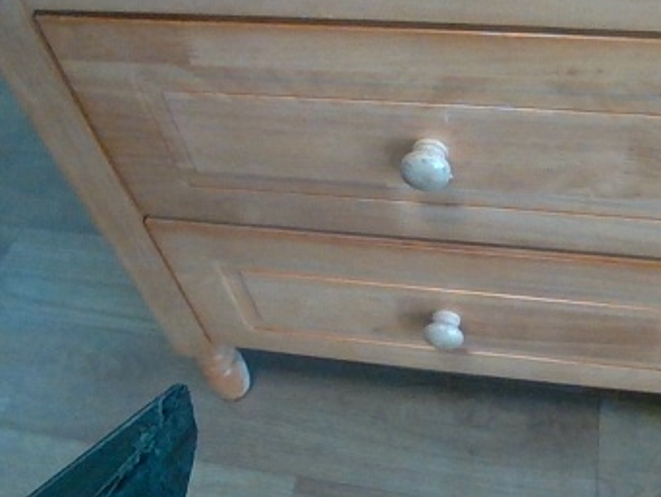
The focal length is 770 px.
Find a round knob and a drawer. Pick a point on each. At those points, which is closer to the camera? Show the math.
Round knob: at (426, 171), depth ≈ 36.9 cm
Drawer: at (607, 321), depth ≈ 47.3 cm
Compare the depths: 36.9 < 47.3
Answer: round knob
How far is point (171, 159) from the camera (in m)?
0.422
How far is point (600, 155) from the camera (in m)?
0.367
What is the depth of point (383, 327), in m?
0.524
